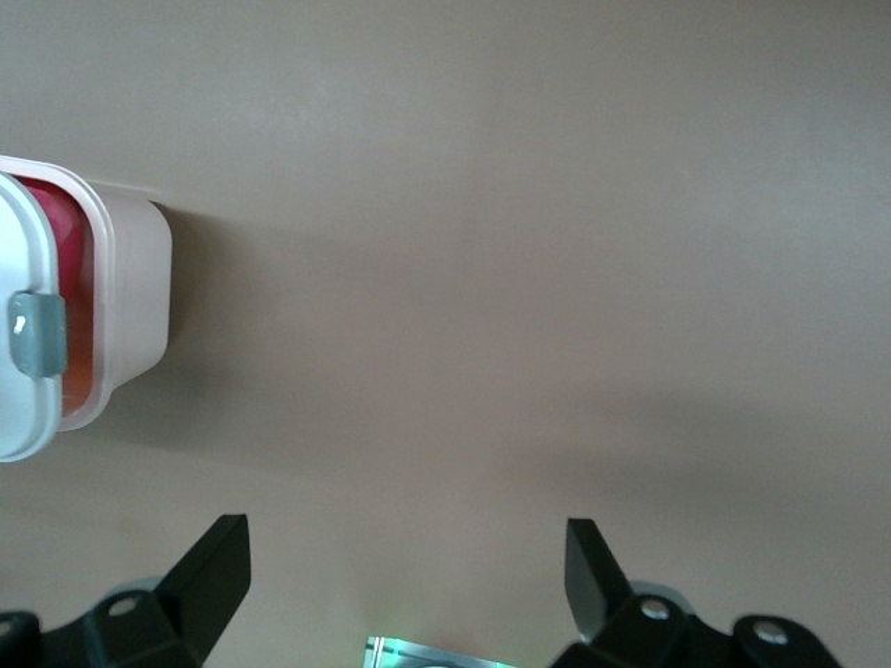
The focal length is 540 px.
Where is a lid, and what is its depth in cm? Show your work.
Location: (32, 306)
Edge pixels: (33, 199), (33, 452)
Size in the image = 452 − 199 = 253 px
Actual size ≈ 20.4 cm
Distance from the camera = focal length × actual size ÷ size in the image = 540 × 20.4 ÷ 253 = 43.5 cm
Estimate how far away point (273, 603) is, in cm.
67.6
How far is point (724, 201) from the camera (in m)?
0.529
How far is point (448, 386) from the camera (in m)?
0.595
